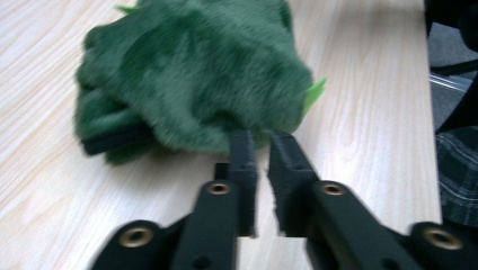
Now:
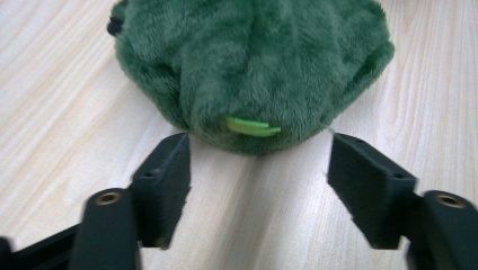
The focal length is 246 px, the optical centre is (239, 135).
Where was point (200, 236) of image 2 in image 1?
hidden
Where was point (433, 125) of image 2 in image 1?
[385, 147]
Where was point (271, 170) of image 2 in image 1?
hidden
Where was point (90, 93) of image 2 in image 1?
[63, 114]
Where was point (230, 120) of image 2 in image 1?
moved
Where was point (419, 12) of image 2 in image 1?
[372, 49]
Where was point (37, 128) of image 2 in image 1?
[5, 146]
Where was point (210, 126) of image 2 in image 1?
moved
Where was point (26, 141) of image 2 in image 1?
out of view
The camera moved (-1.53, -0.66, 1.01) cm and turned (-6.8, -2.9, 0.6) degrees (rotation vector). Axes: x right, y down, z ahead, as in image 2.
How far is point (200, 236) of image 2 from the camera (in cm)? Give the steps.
Match in image 1: hidden, so can't triangulate
Depth by eye ≈ 14.2 cm
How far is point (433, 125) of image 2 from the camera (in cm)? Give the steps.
Match in image 1: (385, 147)
Lens distortion: small
With the camera's turn undone = (385, 147) rotated by (6.8, 2.9, -0.6) degrees = (403, 116)
Shift in x = 403 - 433 = -30 px
Pixels from centre = 403 - 239 = 164 px
Depth = (focal length × move right - pixels from centre × move ahead) / shift = (246 × (-1.53) - 164 × 1.01) / (-30) = (-376.38 - 165.64) / (-30) = -542.02 / (-30) = 18.1 cm
